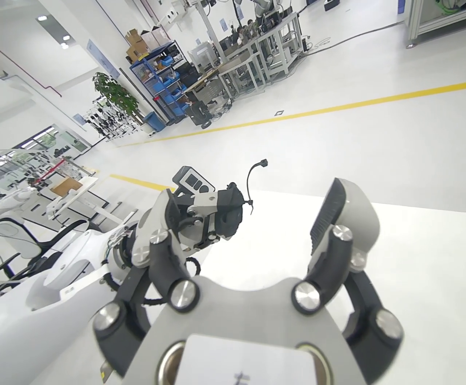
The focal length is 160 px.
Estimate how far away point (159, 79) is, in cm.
413.6
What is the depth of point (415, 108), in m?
1.366
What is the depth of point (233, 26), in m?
3.521
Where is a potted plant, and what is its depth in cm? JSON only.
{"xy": [106, 84], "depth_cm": 416.0}
